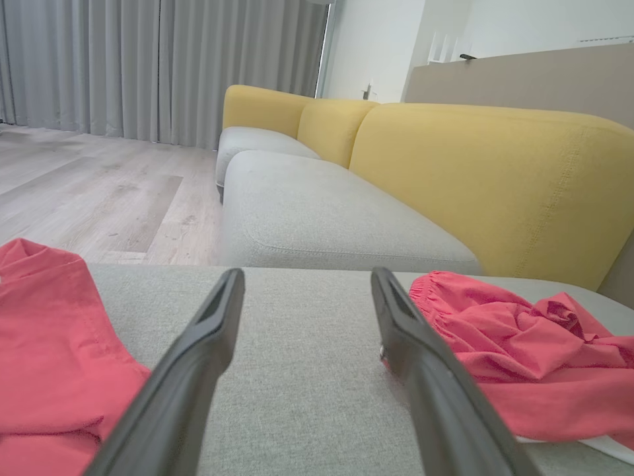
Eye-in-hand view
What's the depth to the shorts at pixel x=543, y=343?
About 25 cm.
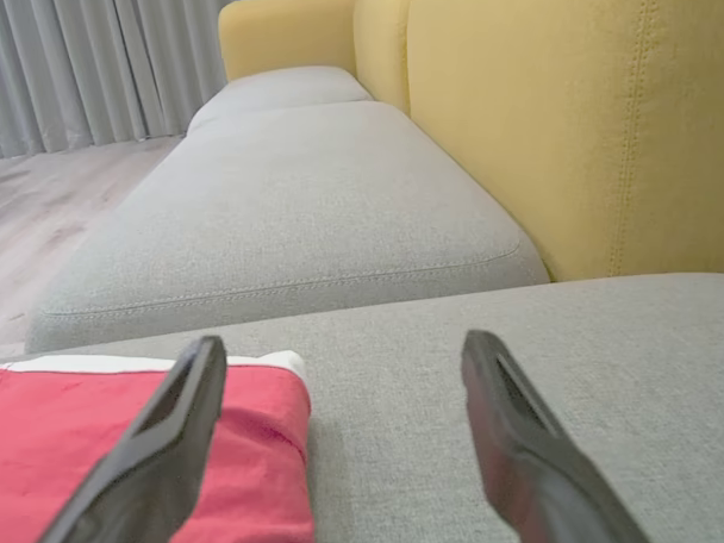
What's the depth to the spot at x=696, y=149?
About 52 cm.
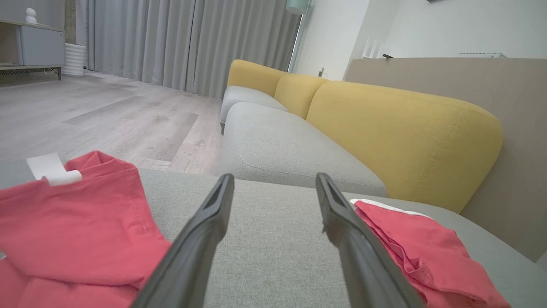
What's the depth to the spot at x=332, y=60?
About 203 cm.
